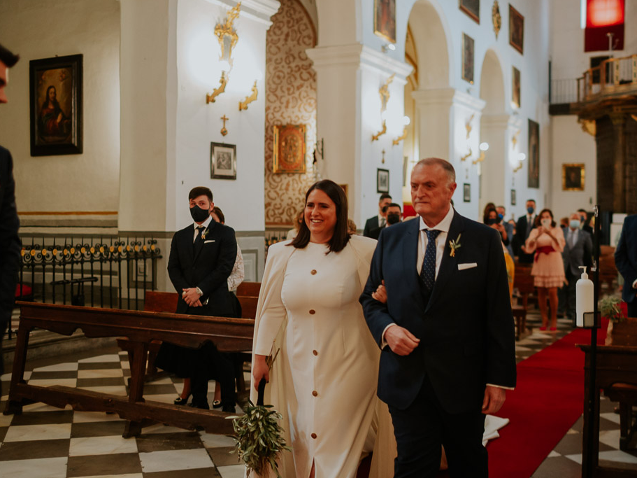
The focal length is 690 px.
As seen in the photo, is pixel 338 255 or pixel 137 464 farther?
pixel 137 464

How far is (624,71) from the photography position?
79.4ft

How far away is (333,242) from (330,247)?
0.10ft

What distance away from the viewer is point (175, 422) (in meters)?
4.88

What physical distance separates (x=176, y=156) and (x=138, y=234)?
43.7 inches

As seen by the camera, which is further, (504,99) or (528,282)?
(504,99)

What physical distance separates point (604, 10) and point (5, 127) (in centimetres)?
2203

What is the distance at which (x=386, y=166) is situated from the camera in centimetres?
1335

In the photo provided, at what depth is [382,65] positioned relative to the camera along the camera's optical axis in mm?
12935

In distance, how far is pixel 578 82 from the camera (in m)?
23.4

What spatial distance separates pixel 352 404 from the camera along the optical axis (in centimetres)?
336

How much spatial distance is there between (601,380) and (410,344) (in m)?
1.59

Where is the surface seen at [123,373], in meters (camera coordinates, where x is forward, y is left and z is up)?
(6.89, 1.94, -1.34)

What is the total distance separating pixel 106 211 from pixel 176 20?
3584 mm

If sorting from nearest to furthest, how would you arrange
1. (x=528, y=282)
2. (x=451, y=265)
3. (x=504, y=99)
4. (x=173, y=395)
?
1. (x=451, y=265)
2. (x=173, y=395)
3. (x=528, y=282)
4. (x=504, y=99)

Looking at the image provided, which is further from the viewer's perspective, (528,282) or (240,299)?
(528,282)

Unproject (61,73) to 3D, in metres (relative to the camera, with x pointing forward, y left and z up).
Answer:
(10.90, 4.06, 2.62)

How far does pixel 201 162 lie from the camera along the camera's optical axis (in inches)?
346

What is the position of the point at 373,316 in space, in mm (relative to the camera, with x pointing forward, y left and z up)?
(3047, -246, -344)

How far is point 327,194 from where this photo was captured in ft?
11.0

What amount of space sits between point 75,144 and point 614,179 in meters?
17.1

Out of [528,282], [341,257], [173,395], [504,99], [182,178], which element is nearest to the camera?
[341,257]

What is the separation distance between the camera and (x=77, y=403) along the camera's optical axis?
527 cm
